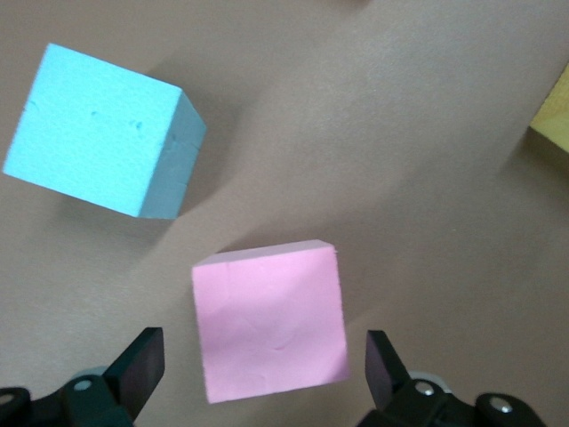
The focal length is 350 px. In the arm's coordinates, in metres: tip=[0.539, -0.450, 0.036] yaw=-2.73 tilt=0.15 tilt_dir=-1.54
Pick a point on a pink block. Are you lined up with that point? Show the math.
Pink block: pixel (269, 319)
Going straight down, the gripper lands at: (265, 347)
Error right in the picture ~ 0.002 m
Error up in the picture ~ 0.018 m
Picture right, in the arm's axes = (cos(yaw), sin(yaw)) = (cos(-2.73), sin(-2.73)) = (-0.916, -0.400)
Picture up, in the arm's axes = (-sin(yaw), cos(yaw)) = (0.400, -0.916)
Move = error right * picture right + error up * picture up = 0.002 * (-0.916, -0.400) + 0.018 * (0.400, -0.916) = (0.005, -0.017) m
Target = tip + move = (0.539, -0.450) + (0.005, -0.017) = (0.544, -0.467) m
Distance to move = sqrt(0.005**2 + (-0.017)**2) = 0.018 m
Lined up (within 0.02 m)? 0.018 < 0.02, so yes
